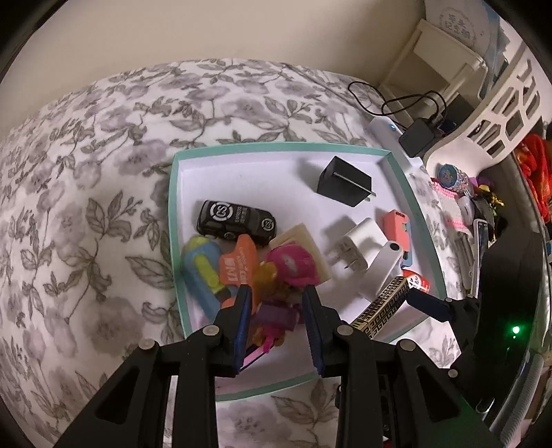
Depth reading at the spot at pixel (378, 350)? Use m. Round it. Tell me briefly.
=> The range from the camera to the spot at pixel (378, 350) is 0.07 m.
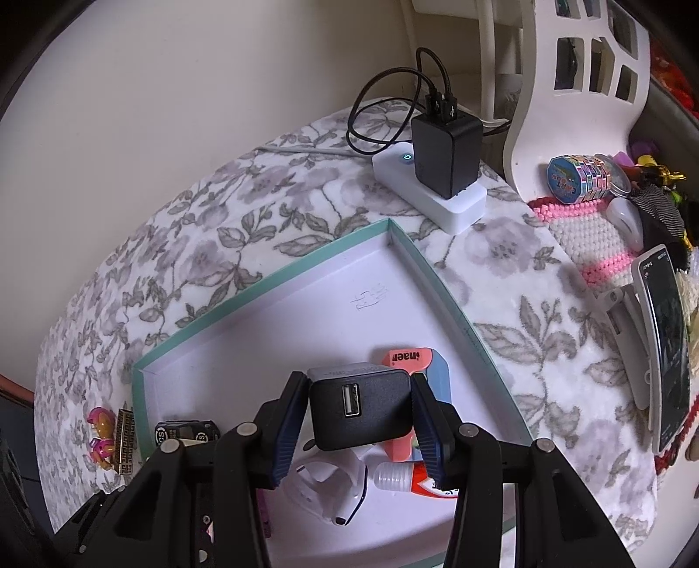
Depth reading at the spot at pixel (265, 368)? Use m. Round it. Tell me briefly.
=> The range from the camera to the spot at pixel (265, 368) is 0.20 m.
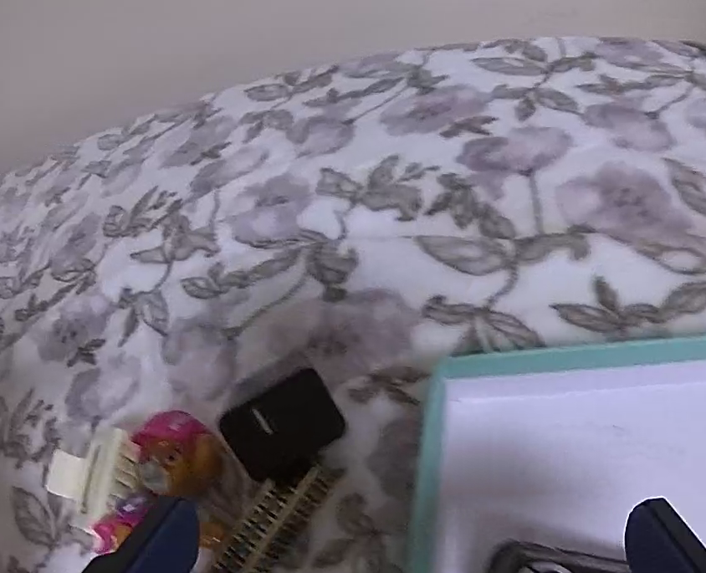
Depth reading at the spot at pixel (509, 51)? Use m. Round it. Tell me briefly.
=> The range from the camera to the spot at pixel (509, 51) is 0.36 m.
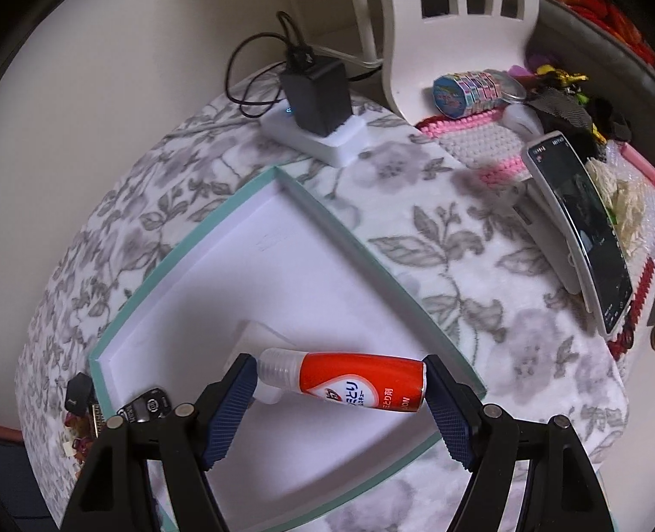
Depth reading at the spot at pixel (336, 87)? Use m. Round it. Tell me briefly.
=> The range from the camera to the spot at pixel (336, 87) is 0.17 m.
